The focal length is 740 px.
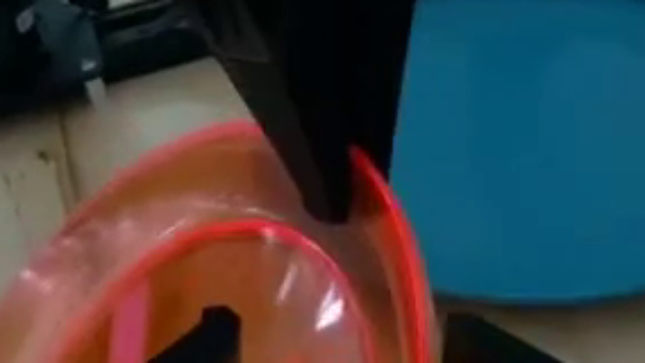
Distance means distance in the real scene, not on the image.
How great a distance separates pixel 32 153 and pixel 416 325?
361mm

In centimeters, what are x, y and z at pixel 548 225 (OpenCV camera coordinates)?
(10.1, 2.0, 33.2)

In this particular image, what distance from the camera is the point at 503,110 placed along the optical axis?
1.328 ft

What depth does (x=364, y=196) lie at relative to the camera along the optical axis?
0.426 feet

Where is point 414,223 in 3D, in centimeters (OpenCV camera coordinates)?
(4.2, 2.0, 33.9)

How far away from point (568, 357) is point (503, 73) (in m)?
0.20

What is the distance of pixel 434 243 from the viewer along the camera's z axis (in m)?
0.33

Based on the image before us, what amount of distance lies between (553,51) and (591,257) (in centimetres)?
16.5

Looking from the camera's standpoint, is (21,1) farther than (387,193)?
Yes

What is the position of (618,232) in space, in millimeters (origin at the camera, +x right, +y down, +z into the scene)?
(128, 23, 324)

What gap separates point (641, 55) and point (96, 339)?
0.37 metres

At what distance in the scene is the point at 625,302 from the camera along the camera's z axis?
299 mm

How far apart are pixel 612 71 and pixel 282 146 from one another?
0.33 meters

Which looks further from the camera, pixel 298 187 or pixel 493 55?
pixel 493 55

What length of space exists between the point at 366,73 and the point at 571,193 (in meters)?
0.25

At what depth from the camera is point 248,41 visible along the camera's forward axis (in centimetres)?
11.9

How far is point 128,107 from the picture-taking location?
44.8cm

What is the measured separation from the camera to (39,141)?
0.43m

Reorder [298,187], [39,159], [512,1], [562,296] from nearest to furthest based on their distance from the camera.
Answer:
[298,187], [562,296], [39,159], [512,1]

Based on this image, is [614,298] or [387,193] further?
[614,298]

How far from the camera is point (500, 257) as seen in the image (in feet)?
1.04

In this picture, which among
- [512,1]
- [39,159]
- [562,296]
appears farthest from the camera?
[512,1]

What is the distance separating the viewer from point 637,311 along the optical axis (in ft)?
0.97
